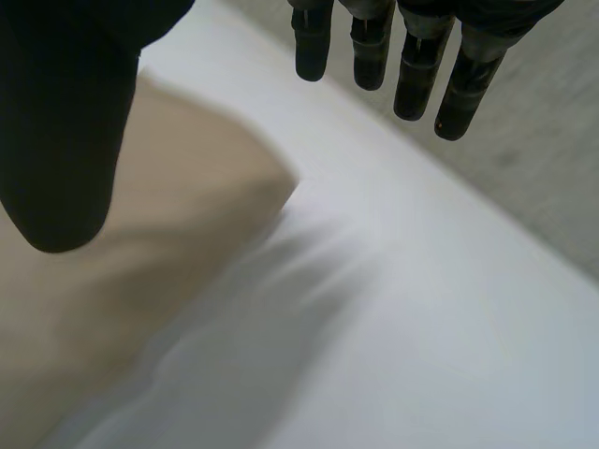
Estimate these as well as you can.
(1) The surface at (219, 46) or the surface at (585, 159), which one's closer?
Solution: the surface at (585, 159)
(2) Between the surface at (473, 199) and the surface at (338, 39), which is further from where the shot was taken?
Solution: the surface at (338, 39)
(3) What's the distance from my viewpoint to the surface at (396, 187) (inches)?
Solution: 19.2 inches
